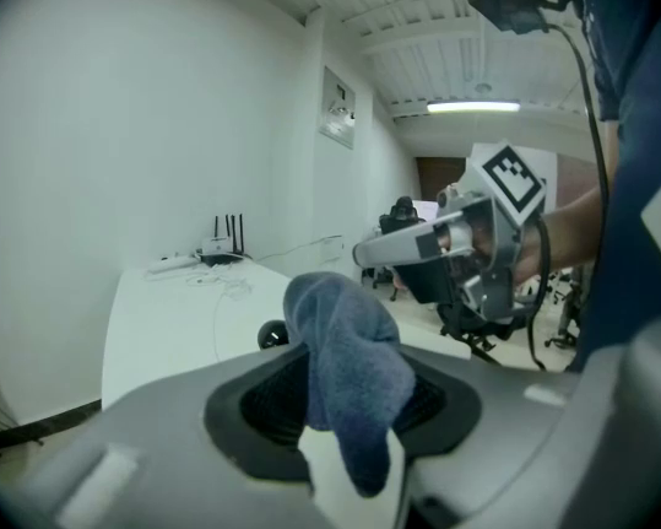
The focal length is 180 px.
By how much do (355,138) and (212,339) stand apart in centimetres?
173.8

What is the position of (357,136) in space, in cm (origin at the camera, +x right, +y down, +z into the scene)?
(24.5, -115.6, 145.0)

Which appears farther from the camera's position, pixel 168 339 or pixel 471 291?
pixel 168 339

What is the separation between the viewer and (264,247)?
1.230 meters

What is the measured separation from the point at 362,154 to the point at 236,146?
1.156 meters

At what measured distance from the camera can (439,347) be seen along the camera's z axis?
1.122 feet

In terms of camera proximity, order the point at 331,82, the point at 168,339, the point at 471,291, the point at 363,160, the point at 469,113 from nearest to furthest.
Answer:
the point at 471,291 → the point at 168,339 → the point at 331,82 → the point at 363,160 → the point at 469,113

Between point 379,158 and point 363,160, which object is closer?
point 363,160

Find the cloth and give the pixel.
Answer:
(343, 363)

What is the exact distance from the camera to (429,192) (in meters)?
4.031

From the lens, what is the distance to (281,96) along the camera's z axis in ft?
3.239

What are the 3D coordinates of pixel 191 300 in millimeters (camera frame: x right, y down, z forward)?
(-418, 113, 482)

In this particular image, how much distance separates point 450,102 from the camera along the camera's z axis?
1.475 m

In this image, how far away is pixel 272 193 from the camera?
117.8cm

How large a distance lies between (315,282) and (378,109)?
122.54 inches

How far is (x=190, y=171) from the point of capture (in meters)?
0.760

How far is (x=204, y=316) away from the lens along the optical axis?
1.377 ft

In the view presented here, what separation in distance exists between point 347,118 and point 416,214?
109.4 cm
